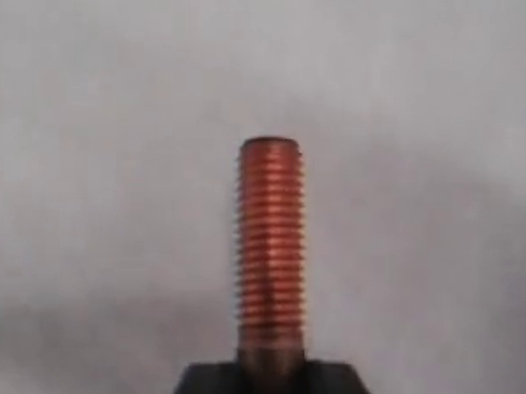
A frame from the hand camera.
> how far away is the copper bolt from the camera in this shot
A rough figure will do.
roughly 0.11 m
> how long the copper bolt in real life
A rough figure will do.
roughly 0.03 m
